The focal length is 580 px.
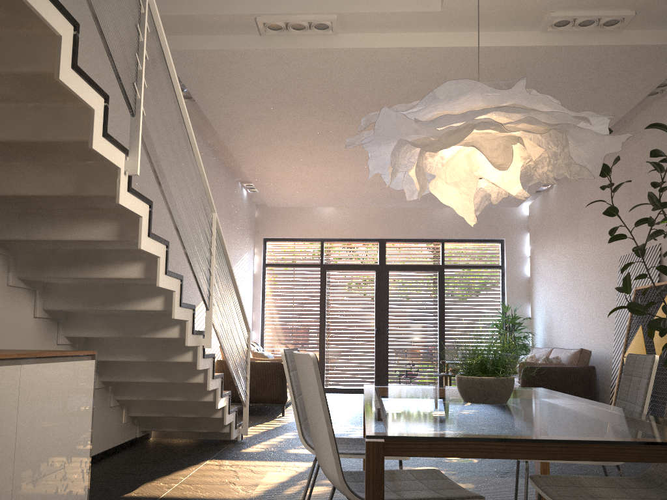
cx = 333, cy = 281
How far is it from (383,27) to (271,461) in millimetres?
3650

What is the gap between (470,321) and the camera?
425 inches

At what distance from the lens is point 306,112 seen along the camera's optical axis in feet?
20.5

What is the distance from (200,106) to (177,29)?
131 cm

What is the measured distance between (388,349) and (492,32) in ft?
22.3

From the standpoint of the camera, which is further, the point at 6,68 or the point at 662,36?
the point at 662,36

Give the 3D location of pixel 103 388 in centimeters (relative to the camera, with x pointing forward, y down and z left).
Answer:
(458, 85, 183)

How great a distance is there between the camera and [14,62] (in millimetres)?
2253

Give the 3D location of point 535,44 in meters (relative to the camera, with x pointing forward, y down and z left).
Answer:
(4.79, -1.97, -1.67)

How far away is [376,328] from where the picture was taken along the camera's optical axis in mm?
10763

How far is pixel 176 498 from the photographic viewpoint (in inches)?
137

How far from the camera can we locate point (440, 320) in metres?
10.7

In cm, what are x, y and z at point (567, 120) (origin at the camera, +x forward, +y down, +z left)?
(206, -58, -83)

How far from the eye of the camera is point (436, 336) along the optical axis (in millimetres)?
10789

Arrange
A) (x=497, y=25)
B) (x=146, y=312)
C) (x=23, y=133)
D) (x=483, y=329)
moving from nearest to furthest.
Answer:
(x=23, y=133) → (x=146, y=312) → (x=497, y=25) → (x=483, y=329)

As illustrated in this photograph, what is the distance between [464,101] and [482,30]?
9.78ft

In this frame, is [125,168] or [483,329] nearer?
[125,168]

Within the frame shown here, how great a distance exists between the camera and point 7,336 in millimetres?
3339

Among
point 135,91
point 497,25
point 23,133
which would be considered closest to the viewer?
point 23,133

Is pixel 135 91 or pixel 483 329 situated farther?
pixel 483 329

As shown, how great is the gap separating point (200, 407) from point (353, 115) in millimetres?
3476

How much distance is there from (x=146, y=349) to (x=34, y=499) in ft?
5.61

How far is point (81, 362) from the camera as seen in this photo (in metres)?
2.96
